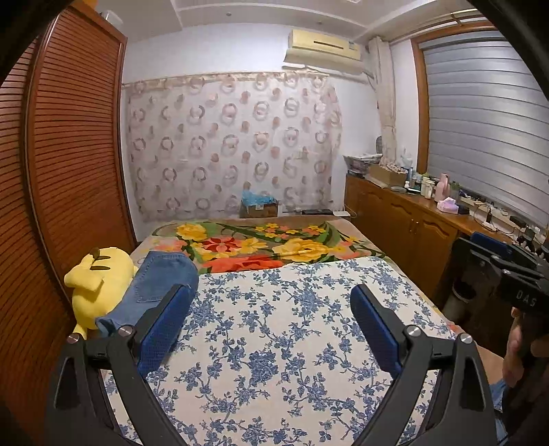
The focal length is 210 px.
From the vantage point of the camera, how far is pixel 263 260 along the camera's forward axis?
1033mm

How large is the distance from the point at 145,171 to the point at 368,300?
2256 millimetres

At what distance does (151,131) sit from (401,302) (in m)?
2.235

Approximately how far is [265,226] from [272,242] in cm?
21.5

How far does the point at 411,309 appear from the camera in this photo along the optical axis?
0.365 metres

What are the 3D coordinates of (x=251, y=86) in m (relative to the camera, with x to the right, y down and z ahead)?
(-0.166, -1.377, 1.692)

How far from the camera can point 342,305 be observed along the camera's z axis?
398 mm

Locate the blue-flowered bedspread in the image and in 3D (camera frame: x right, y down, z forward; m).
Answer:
[275, 343], at (0.011, 0.189, 0.321)

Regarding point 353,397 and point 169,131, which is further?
point 169,131

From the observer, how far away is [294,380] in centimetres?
25.4

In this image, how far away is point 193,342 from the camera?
315 mm

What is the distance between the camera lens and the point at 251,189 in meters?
2.102

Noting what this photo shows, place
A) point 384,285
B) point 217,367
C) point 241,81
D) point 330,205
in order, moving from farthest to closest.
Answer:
point 330,205 > point 241,81 > point 384,285 > point 217,367

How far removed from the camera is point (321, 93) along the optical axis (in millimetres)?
1796

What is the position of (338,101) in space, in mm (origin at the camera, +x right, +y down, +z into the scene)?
(729, -1361, 1847)

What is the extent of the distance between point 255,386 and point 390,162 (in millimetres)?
2133

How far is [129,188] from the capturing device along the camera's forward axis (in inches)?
73.02

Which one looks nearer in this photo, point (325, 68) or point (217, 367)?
point (217, 367)
